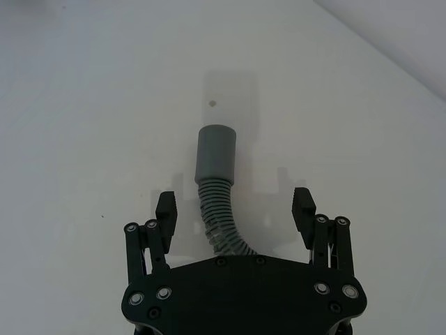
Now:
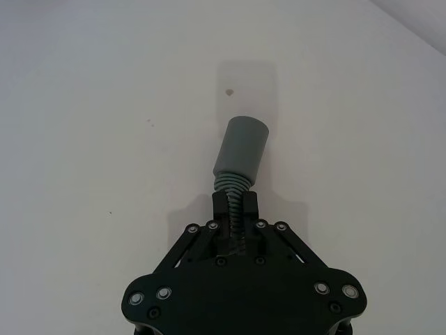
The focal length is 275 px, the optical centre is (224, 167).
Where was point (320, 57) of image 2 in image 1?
[296, 69]
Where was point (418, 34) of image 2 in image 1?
[384, 49]
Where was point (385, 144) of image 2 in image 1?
[356, 149]
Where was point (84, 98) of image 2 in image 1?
[75, 107]
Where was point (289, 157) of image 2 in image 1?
[269, 162]
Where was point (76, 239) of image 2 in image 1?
[68, 242]
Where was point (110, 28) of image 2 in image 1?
[99, 41]
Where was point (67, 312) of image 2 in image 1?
[60, 312]
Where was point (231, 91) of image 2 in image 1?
[214, 103]
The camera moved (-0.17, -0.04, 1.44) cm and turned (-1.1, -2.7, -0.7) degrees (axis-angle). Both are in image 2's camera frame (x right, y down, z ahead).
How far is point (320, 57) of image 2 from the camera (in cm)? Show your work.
Match in image 1: (296, 69)
Lens distortion: small
Corrected for the turn = (296, 69) rotated by (1.1, 2.7, 0.7) degrees = (312, 63)
Parallax in x = 312 − 320 = -8 px, too small to triangulate
Depth ≈ 22.4 cm
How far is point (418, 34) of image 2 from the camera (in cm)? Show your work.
Match in image 1: (384, 49)
Lens distortion: small
Corrected for the turn = (384, 49) rotated by (1.1, 2.7, 0.7) degrees = (405, 41)
Parallax in x = 405 − 418 = -13 px
Pixels from centre = 405 − 224 = 181 px
Depth = (focal length × move right − pixels from centre × move ahead) / parallax = (275 × (-0.17) − 181 × 1.44) / (-13) = (-46.75 − 260.64) / (-13) = -307.39 / (-13) = 23.6 cm
